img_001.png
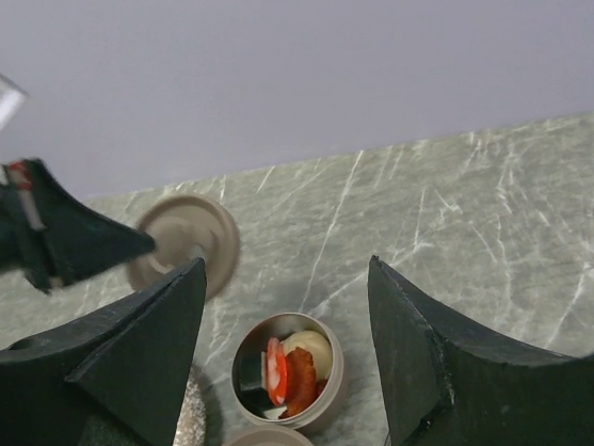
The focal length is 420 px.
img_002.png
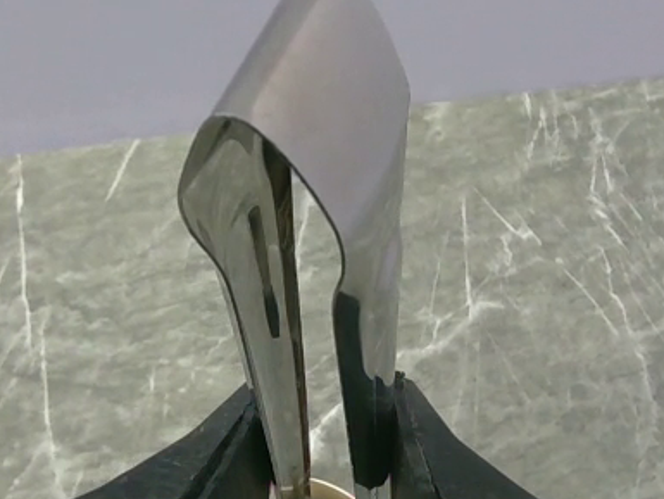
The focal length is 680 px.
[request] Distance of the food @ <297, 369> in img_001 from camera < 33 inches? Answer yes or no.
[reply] yes
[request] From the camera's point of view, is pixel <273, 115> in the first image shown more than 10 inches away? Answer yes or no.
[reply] yes
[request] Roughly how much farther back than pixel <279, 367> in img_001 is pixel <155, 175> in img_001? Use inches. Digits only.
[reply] 14.7
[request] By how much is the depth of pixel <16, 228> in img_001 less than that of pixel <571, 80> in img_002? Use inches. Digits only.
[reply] 10.3
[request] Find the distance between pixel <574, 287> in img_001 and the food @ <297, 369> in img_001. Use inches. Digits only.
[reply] 11.4
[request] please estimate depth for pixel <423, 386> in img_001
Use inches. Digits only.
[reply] 3.1
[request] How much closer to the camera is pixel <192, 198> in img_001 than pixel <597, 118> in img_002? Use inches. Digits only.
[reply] 4.4
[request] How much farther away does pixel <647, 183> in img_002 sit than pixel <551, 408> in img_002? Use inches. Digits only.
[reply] 4.0
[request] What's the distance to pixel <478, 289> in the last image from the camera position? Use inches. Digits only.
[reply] 17.3
